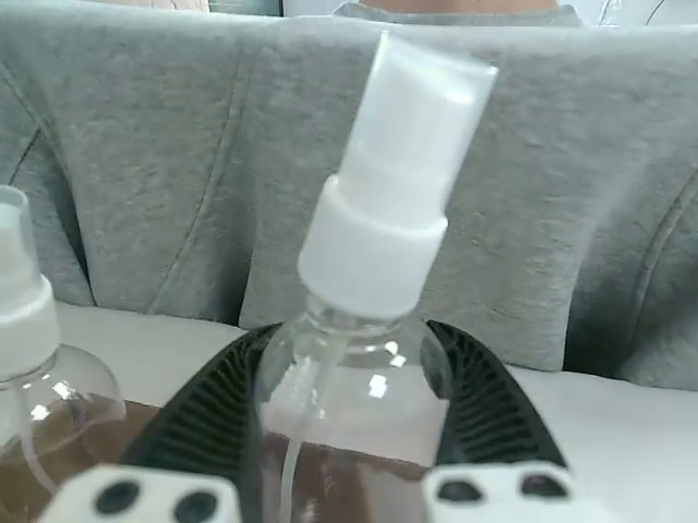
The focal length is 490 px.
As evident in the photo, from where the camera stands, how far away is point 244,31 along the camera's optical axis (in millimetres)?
223

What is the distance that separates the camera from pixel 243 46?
0.734 ft

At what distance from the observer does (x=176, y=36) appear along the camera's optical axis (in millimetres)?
231

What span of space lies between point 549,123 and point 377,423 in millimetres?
156

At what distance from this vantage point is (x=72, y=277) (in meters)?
0.32

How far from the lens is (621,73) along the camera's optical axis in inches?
7.88

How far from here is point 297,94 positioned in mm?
219

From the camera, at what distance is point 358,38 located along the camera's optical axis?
0.21m

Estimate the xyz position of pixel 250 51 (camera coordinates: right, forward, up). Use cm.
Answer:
(-4.9, 22.3, 9.5)

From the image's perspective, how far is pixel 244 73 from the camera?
0.22 m

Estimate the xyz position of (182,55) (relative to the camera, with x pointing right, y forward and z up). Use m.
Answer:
(-0.082, 0.232, 0.097)

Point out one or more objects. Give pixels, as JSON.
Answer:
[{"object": "held bottle", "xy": [360, 349]}]
